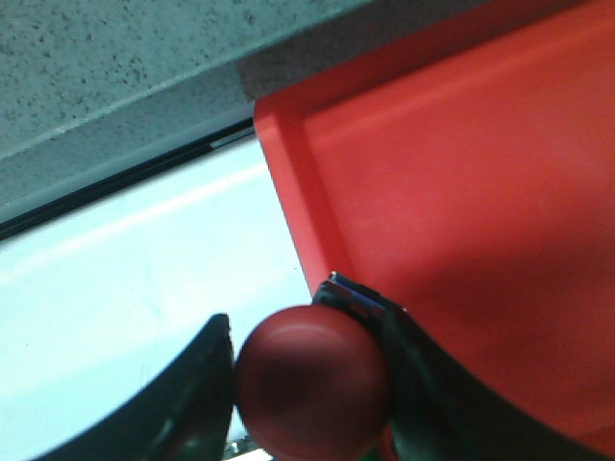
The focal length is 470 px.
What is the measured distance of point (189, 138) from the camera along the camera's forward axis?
303 mm

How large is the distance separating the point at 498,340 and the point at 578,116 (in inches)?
5.14

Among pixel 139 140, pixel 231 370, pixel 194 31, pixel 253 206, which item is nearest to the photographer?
pixel 231 370

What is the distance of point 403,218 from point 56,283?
0.232 metres

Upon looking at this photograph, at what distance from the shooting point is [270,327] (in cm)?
11.2

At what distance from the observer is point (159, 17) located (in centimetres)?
23.1

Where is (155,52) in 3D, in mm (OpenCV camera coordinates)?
(-71, -79, 227)

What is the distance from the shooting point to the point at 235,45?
0.218 metres

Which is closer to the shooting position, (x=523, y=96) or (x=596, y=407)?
(x=596, y=407)

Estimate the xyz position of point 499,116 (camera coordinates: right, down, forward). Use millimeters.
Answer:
(112, -59, 273)

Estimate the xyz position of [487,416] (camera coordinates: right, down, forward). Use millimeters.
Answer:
(27, 29, 70)

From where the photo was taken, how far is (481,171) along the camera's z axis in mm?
269

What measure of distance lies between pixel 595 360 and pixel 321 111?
0.200m

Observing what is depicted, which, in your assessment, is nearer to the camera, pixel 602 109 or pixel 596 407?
pixel 596 407

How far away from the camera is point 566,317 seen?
0.794ft

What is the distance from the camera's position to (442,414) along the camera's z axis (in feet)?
0.238

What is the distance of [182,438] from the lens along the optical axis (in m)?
0.070

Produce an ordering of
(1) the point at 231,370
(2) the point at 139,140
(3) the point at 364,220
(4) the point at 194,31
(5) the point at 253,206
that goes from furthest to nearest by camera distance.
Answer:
(5) the point at 253,206 > (3) the point at 364,220 > (2) the point at 139,140 > (4) the point at 194,31 > (1) the point at 231,370

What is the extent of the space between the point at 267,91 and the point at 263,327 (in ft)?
0.544

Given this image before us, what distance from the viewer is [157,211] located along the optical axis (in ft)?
1.031

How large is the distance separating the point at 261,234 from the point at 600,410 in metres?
0.198

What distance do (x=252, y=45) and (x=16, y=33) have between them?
0.132 meters
